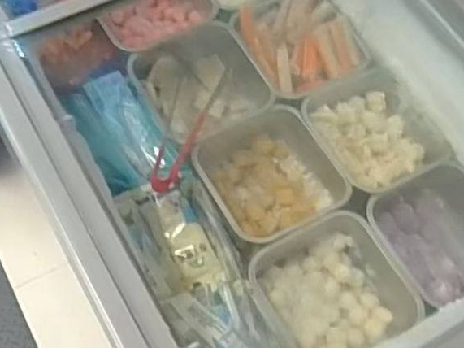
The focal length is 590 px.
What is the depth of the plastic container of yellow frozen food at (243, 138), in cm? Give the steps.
Edges: (214, 202), (322, 148)
Physical size ≈ 16.9 cm
Size in the image = √((322 − 214)² + (202 − 148)²) = 121 px
Distance from the camera = focal length × physical size / size in the image = 590 × 16.9 / 121 = 82.4 cm
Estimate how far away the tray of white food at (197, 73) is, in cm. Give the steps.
Edges: (147, 106), (250, 58)
Physical size ≈ 17.0 cm
Size in the image = √((250 − 147)² + (106 − 58)²) = 114 px
Distance from the camera = focal length × physical size / size in the image = 590 × 17.0 / 114 = 88.0 cm
